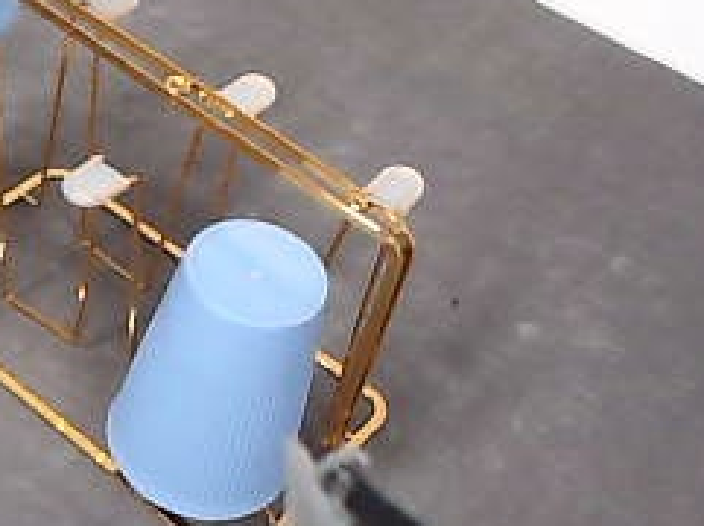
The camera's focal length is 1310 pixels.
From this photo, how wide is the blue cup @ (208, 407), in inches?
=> Approximately 2.7 inches
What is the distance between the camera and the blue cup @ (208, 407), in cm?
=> Approximately 49.8 centimetres
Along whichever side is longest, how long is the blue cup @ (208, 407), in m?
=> Approximately 0.124 metres
